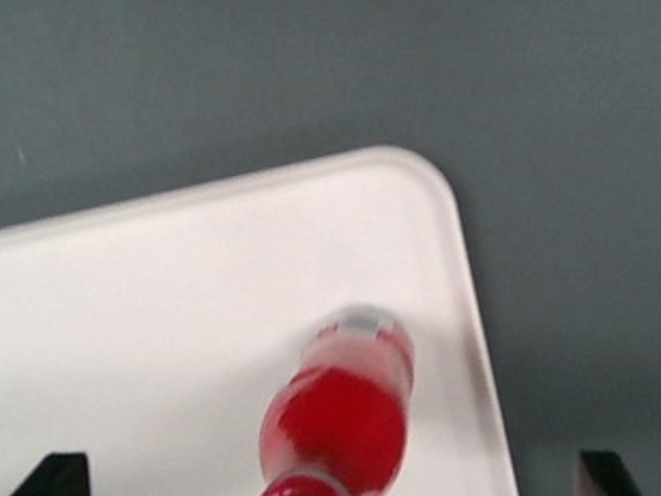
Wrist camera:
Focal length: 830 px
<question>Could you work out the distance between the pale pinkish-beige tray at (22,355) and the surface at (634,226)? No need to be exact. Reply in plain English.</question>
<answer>The distance from the pale pinkish-beige tray at (22,355) to the surface at (634,226) is 270 mm.</answer>
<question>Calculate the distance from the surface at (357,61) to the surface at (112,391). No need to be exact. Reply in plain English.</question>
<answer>The direct distance between the surface at (357,61) and the surface at (112,391) works out to 178 mm.</answer>
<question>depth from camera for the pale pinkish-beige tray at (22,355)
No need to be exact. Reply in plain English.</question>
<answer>The camera's distance to the pale pinkish-beige tray at (22,355) comes out to 372 mm.</answer>
